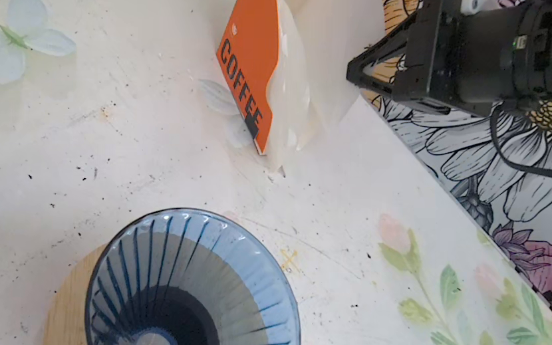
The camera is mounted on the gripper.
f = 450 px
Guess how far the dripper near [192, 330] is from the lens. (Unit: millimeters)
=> 234 millimeters
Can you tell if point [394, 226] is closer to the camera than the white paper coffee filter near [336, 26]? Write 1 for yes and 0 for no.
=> 0
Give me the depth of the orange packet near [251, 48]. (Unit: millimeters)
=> 442 millimeters
